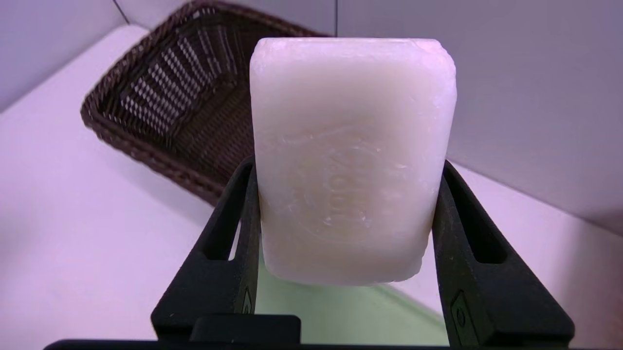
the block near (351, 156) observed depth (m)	0.098
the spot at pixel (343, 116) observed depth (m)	0.093
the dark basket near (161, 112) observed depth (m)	0.365
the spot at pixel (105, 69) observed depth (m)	0.471
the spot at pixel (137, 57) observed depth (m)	0.326
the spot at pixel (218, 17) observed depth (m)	0.358
